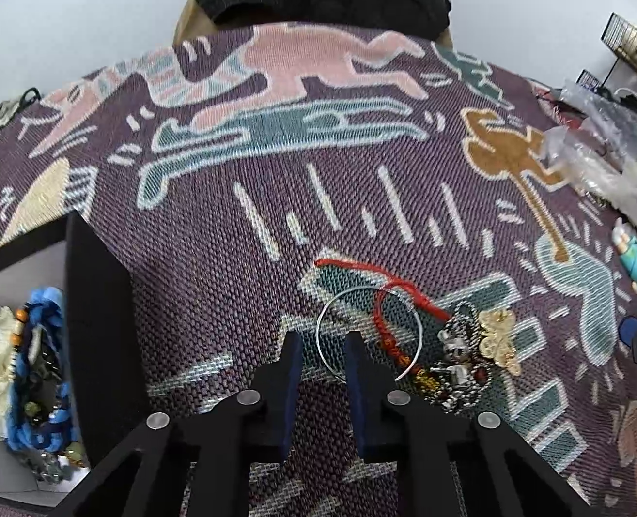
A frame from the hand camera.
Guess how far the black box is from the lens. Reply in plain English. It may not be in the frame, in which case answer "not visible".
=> Close to 9.4 cm.
